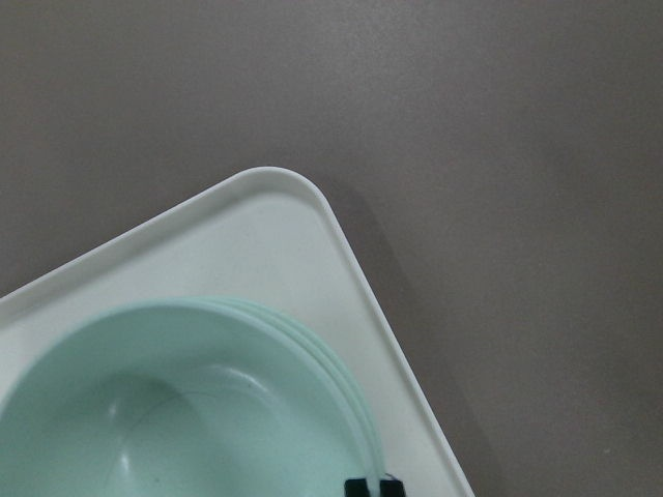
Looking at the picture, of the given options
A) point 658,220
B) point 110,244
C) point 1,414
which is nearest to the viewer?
point 1,414

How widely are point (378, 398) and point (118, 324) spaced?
0.12 m

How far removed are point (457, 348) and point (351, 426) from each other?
0.07 meters

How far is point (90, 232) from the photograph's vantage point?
0.26 meters

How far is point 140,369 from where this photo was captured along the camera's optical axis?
20.6cm

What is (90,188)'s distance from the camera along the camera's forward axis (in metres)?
0.26

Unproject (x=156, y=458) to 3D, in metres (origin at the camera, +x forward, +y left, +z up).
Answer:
(0.212, 0.078, -0.094)

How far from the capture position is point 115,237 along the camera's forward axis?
10.04 inches

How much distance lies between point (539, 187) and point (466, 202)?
3.5cm

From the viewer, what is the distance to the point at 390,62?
9.60 inches

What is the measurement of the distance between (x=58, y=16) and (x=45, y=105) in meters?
0.05

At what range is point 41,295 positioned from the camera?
0.832 feet

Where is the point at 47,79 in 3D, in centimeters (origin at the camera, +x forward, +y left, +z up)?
(26.6, 15.9, 9.4)

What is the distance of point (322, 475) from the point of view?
202 millimetres

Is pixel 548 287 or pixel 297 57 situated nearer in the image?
pixel 548 287

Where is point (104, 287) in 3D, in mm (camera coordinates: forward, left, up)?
(251, 119, -21)

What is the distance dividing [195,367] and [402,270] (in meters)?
0.11

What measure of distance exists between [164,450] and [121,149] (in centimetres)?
15.5

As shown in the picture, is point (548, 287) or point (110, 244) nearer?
point (548, 287)

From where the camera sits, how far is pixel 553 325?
0.23 metres

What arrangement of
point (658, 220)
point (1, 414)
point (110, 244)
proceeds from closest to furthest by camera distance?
point (1, 414) < point (658, 220) < point (110, 244)

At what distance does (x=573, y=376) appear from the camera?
8.80 inches
